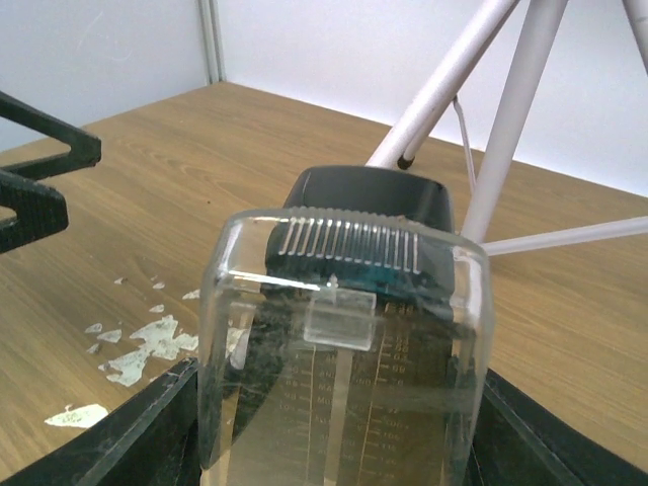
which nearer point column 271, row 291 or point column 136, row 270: Point column 271, row 291.
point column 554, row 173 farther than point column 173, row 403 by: 452 mm.
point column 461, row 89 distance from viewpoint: 566 mm.
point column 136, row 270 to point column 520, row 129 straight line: 327 mm.
